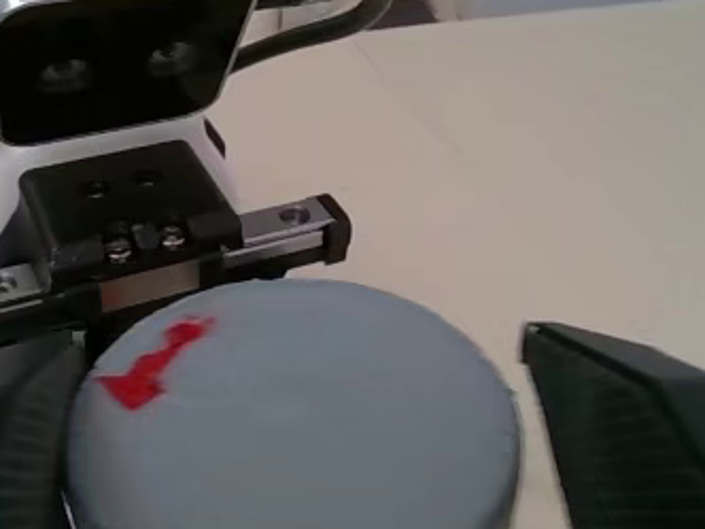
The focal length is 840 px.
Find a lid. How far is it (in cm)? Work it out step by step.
Location: (285, 413)
Edge pixels: (71, 470), (517, 470)
Apparent size = 517 - 71 = 446 px
Real size ≈ 4.5 cm
Depth = focal length × real size / apparent size = 840 × 4.5 / 446 = 8.5 cm
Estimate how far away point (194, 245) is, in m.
0.149
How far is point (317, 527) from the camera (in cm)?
7.6
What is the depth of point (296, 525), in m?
0.076
